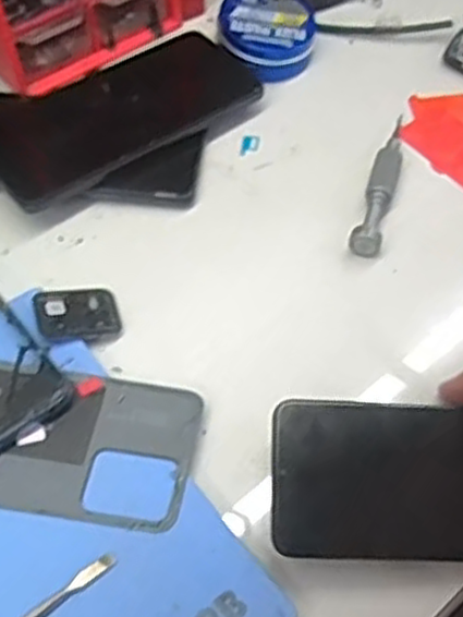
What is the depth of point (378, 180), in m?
0.461
